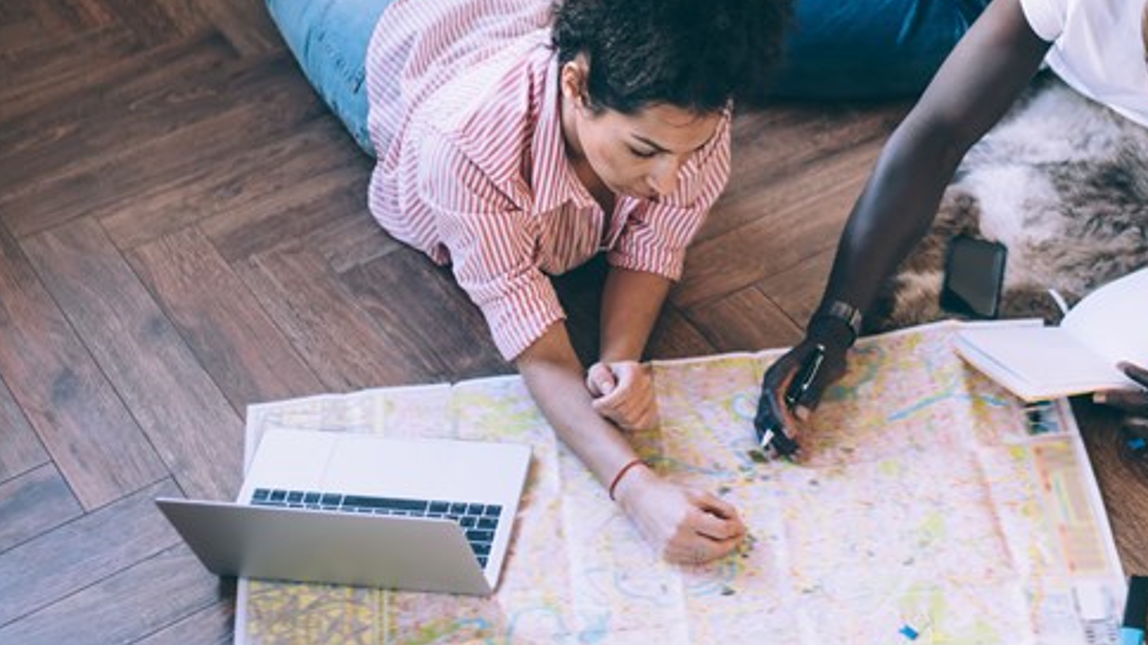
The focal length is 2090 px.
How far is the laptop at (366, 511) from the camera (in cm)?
210.9
